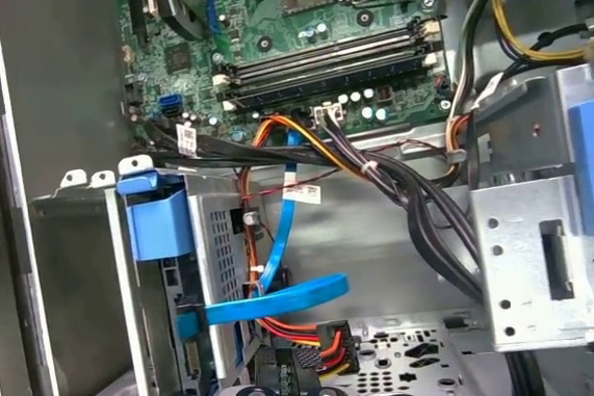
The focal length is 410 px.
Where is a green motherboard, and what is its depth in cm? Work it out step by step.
Pixel: (255, 36)
Edge pixels: (123, 48), (441, 48)
Apparent span = 441 - 123 = 318 px
True span ≈ 24.3 cm
Depth = focal length · true span / apparent span = 410 · 24.3 / 318 = 31.3 cm
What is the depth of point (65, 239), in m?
0.246
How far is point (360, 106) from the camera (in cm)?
29.7
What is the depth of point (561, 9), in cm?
27.4
